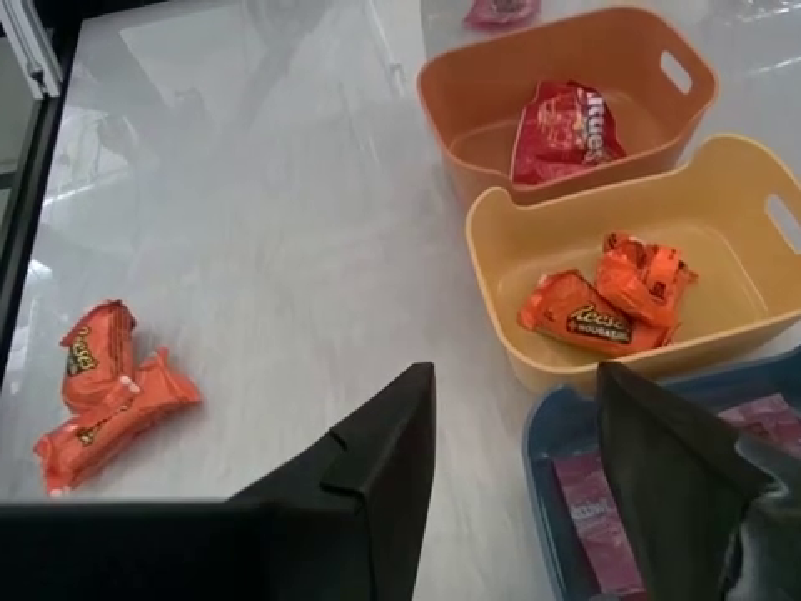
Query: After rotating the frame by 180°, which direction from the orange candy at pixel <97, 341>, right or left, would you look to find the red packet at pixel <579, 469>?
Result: left
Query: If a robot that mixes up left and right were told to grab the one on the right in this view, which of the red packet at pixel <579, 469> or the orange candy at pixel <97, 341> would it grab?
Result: the orange candy
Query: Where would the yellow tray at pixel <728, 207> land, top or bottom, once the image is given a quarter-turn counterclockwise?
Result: top
